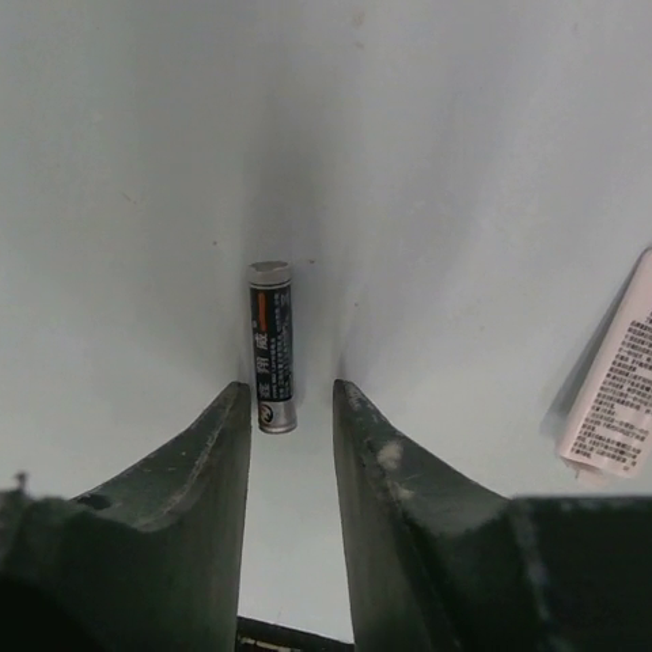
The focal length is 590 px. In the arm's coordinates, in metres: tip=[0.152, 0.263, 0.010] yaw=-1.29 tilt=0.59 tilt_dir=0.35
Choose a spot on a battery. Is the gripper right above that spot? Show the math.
Battery: at (270, 311)
Where the gripper would land: (291, 395)
Gap right in the picture ≈ -0.005 m
Gap up in the picture ≈ 0.023 m
Picture right, in the arm's axes = (cos(yaw), sin(yaw)) = (cos(-1.29), sin(-1.29)) = (0.277, -0.961)
Picture up, in the arm's axes = (-sin(yaw), cos(yaw)) = (0.961, 0.277)
Move = gap right · picture right + gap up · picture up = -0.005 · (0.277, -0.961) + 0.023 · (0.961, 0.277) = (0.021, 0.011) m
Target = tip + move = (0.152, 0.263) + (0.021, 0.011) = (0.173, 0.274) m
Distance to move = √(0.021² + 0.011²) = 0.024 m
Lined up (within 0.02 m)? 0.024 ≥ 0.02, so no
